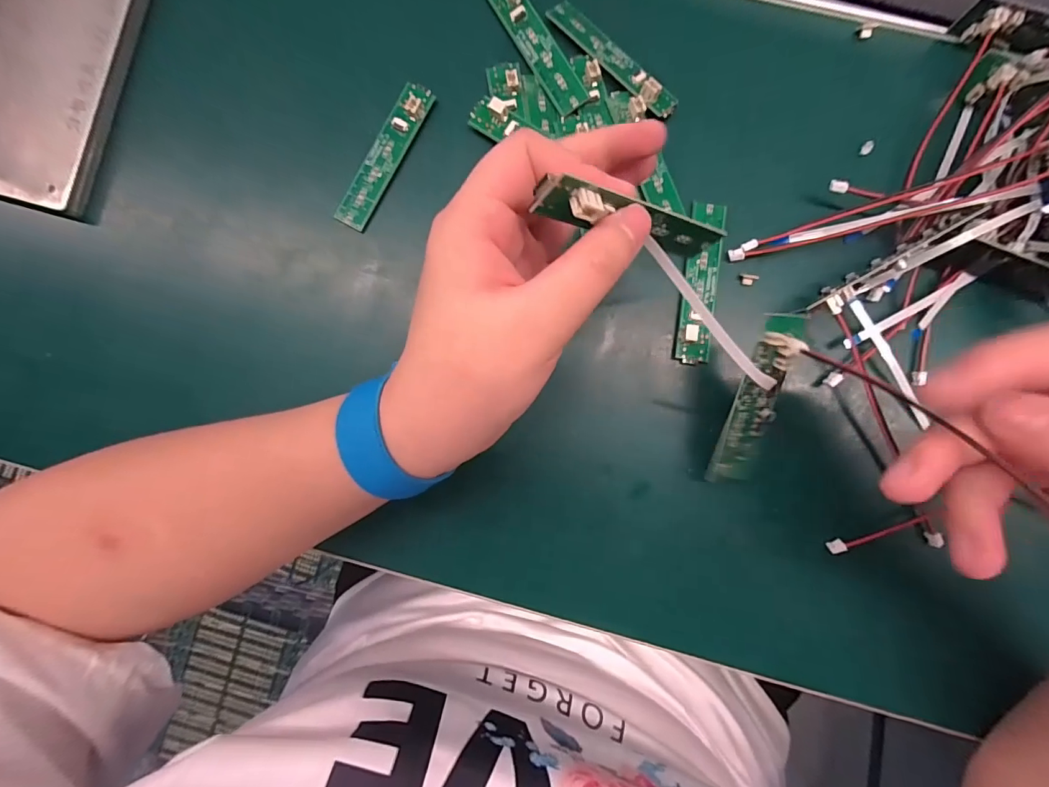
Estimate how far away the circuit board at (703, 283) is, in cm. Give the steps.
Endpoints: (709, 203), (690, 365)
True size: about 8.4 cm
Size in the image = sqrt((709 - 690)^2 + (365 - 203)^2) = 163 px
Focal length: about 450 px
Depth = focal length * true size / size in the image = 450 * 8.4 / 163 = 23.2 cm
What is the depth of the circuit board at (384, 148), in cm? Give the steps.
Endpoints: (424, 86), (346, 225)
True size: about 8.5 cm
Size in the image = sqrt((424 - 346)^2 + (225 - 86)^2) = 159 px
Depth = focal length * true size / size in the image = 450 * 8.5 / 159 = 24.1 cm
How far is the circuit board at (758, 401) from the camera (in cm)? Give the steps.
Endpoints: (789, 313), (726, 480)
True size: about 8.1 cm
Size in the image = sqrt((789 - 726)^2 + (480 - 313)^2) = 178 px
Depth = focal length * true size / size in the image = 450 * 8.1 / 178 = 20.5 cm
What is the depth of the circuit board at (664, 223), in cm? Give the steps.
Endpoints: (536, 188), (717, 243)
True size: about 6.5 cm
Size in the image = sqrt((717 - 536)^2 + (243 - 188)^2) = 189 px
Depth = focal length * true size / size in the image = 450 * 6.5 / 189 = 15.5 cm
